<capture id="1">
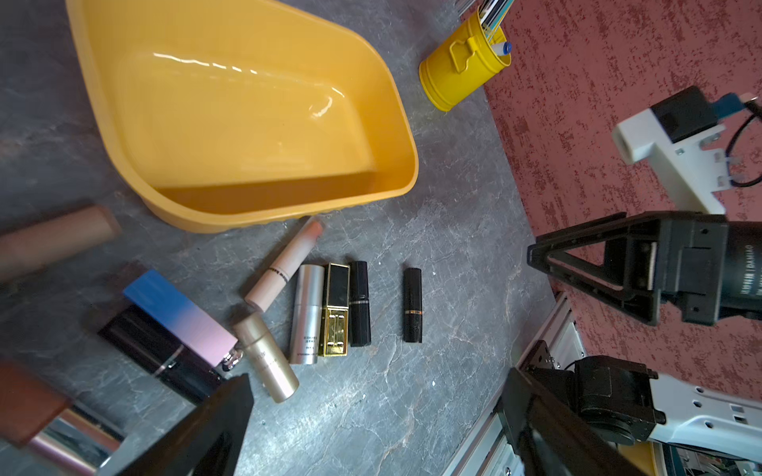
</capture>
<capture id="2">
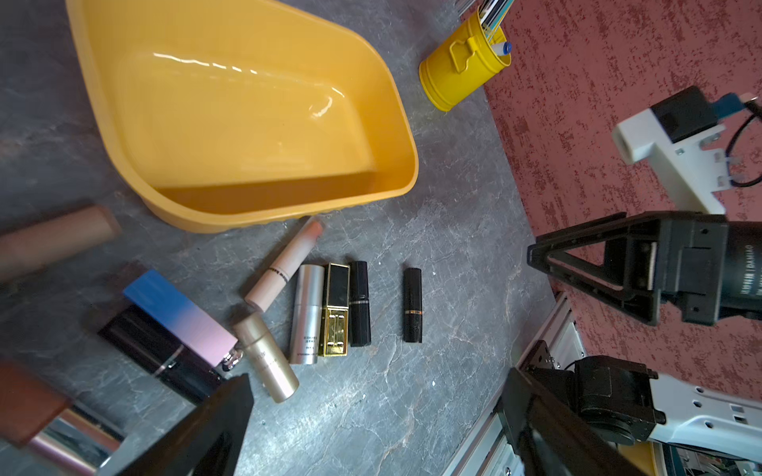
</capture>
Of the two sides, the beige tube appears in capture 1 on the left.
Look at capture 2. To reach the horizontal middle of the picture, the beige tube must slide right.
